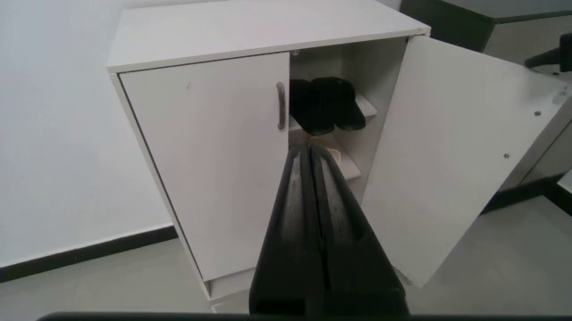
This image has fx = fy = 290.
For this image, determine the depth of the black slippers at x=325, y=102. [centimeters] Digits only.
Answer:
73.6
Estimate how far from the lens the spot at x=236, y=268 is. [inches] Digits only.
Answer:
34.8
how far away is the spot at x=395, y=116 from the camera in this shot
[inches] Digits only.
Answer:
27.0
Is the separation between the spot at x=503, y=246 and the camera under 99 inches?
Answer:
yes
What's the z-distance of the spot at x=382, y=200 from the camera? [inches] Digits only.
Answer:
33.5
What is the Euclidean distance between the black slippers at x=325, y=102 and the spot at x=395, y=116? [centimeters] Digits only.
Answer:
17.0
